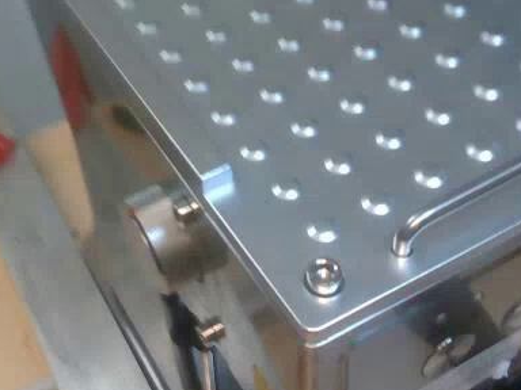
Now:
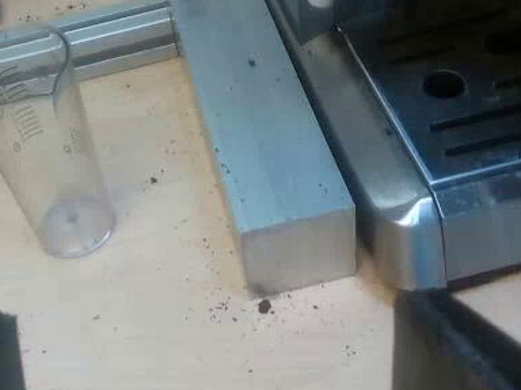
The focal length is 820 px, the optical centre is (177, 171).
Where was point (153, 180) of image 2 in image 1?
out of view
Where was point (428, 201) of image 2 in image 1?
out of view
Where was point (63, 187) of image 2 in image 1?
out of view
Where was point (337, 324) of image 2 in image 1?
out of view
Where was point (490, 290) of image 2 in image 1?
out of view
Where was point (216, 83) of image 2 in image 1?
out of view
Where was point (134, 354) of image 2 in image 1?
out of view
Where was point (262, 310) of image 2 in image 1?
out of view
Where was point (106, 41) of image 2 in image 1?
out of view
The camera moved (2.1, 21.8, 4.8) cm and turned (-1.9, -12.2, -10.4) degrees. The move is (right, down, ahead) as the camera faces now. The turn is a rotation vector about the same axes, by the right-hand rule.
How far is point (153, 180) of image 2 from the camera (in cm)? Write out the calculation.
Same point in image 1: out of view, so can't triangulate
Depth by eye ≈ 44.0 cm
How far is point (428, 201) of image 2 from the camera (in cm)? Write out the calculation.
Same point in image 1: out of view, so can't triangulate
Depth by eye ≈ 33.6 cm
